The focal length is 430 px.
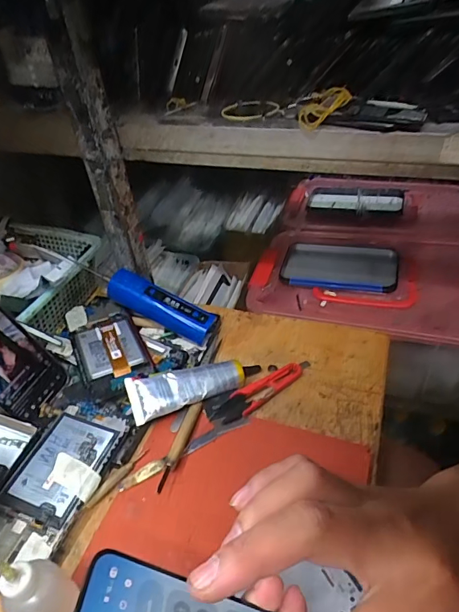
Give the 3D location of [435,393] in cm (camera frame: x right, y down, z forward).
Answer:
(28.0, 11.9, 58.3)

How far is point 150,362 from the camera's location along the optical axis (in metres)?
0.446

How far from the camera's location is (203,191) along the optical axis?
0.861 metres

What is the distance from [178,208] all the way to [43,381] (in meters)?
0.503

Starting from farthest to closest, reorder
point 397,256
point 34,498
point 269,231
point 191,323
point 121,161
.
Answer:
point 269,231 > point 397,256 > point 191,323 > point 121,161 > point 34,498

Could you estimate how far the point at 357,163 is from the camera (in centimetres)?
37.3

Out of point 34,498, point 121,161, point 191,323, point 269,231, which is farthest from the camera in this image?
point 269,231

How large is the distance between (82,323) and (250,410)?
0.219m

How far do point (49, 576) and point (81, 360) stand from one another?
215 mm

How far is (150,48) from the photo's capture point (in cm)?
41.6

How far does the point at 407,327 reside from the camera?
1.709 ft

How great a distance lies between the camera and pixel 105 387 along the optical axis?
411mm

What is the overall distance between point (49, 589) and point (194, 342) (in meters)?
0.274

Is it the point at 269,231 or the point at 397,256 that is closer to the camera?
the point at 397,256

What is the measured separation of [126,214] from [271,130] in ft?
0.593

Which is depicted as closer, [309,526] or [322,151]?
[309,526]

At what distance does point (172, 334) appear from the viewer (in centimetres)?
50.6

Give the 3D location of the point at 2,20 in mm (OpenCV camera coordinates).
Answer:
(-215, -270, 407)

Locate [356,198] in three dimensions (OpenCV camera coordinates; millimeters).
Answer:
(210, -177, 707)

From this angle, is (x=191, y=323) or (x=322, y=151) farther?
(x=191, y=323)

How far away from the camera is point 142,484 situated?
374 mm

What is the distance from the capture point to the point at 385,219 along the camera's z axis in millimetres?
670

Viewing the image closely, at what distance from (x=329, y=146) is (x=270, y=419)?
0.842 ft
